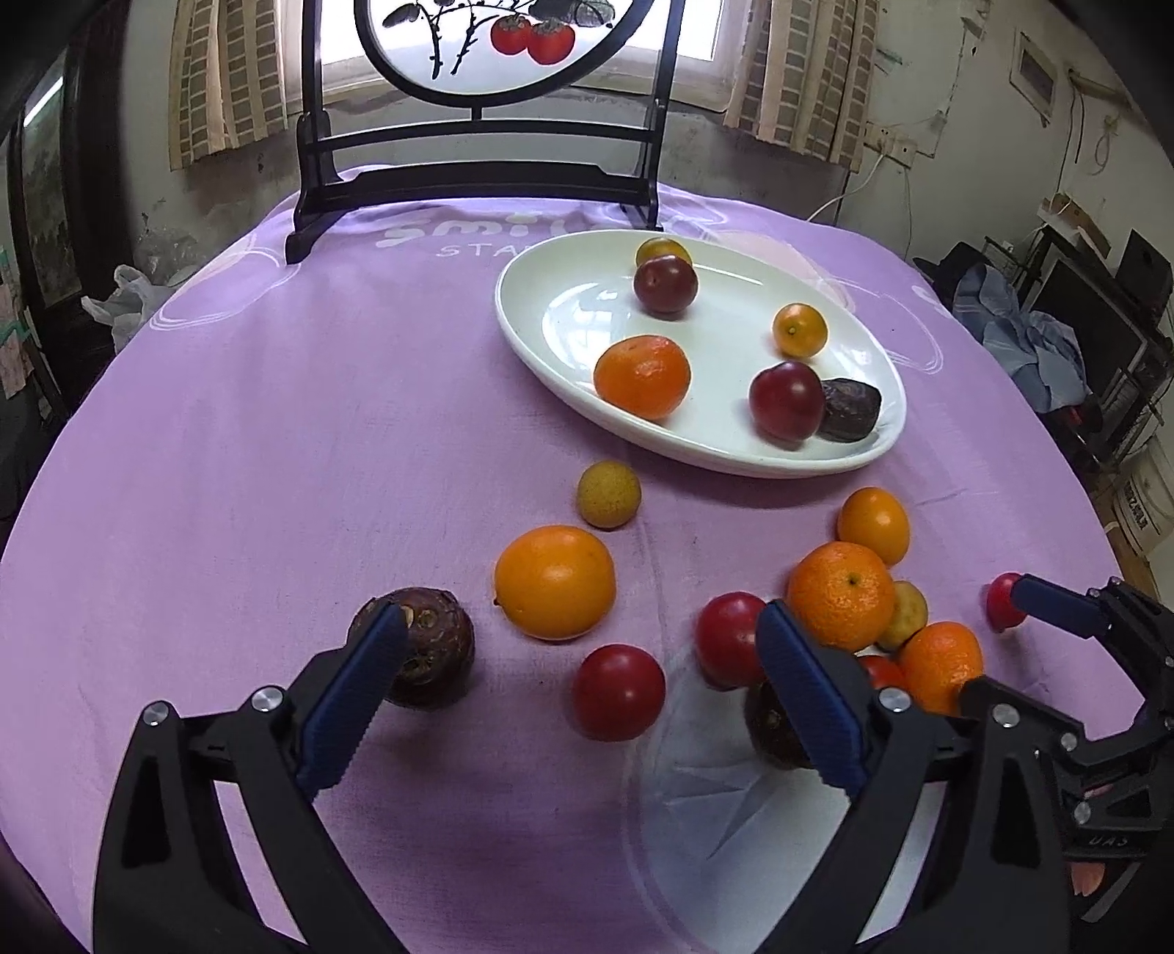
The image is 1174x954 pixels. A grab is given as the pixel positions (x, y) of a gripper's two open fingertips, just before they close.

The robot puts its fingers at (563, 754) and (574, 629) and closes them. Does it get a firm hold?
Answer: No

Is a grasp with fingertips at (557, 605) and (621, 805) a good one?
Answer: No

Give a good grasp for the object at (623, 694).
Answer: [[548, 685], [678, 707]]

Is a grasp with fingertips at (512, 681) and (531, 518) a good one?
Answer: Yes

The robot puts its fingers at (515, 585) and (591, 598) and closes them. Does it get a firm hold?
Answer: No

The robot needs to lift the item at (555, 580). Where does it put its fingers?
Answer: [[464, 581], [641, 608]]

